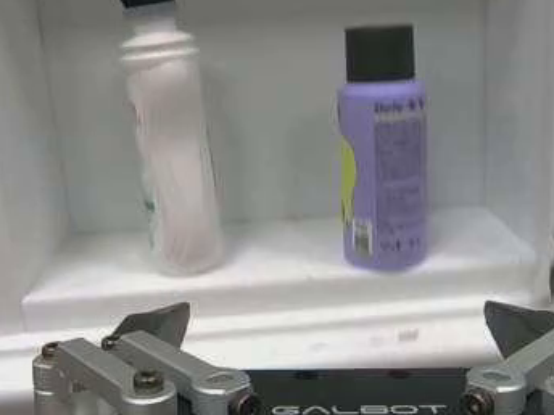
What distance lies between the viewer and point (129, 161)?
1.315 feet

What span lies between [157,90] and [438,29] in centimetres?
18.1

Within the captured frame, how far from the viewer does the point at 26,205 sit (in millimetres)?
337

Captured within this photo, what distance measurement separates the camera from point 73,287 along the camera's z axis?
33.6 centimetres

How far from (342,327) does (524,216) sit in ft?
0.378

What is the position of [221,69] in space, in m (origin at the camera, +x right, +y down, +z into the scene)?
(-0.034, -0.085, 0.388)

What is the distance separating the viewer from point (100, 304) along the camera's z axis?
0.328 meters

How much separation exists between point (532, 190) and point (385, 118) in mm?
88

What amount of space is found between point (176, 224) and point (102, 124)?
10.5 centimetres

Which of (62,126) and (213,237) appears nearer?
(213,237)

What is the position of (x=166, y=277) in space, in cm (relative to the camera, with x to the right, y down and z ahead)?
(-5.8, 3.7, 33.9)

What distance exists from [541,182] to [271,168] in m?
0.166

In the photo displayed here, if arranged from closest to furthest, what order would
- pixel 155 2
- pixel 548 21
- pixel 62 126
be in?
pixel 548 21 < pixel 155 2 < pixel 62 126

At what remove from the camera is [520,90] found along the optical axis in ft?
1.075

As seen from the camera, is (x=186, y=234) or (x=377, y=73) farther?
(x=186, y=234)

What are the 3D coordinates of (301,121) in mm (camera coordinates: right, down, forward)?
(16, -54, 397)

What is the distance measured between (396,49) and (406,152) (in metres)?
0.050

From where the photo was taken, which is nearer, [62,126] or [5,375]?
[5,375]

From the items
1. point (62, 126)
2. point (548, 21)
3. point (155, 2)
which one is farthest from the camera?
point (62, 126)

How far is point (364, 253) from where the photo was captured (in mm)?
325

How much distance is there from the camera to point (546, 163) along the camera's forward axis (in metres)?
0.298

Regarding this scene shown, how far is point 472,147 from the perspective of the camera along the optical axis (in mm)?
401

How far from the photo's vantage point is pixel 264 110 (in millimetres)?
394
